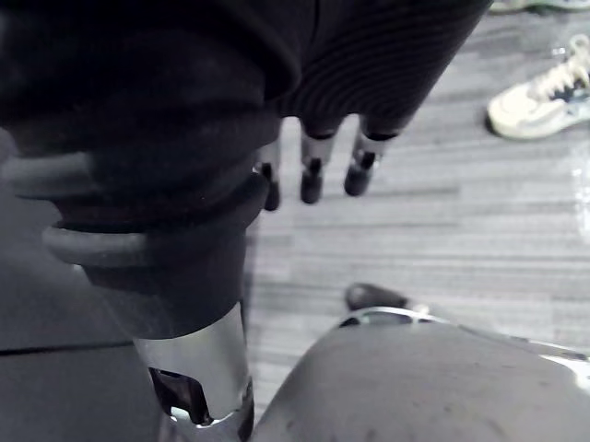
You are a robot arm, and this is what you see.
From the camera, how far is the point at 373,253, in centimetres?
About 54.5 centimetres

From the camera, how far is the point at 123,328, in centimetres?
About 6.9 centimetres

From the camera, how far is the point at 379,147, in centimetres?
About 13.5 centimetres

From the camera, how far is the point at 374,21, in centimetres?
About 6.2 centimetres

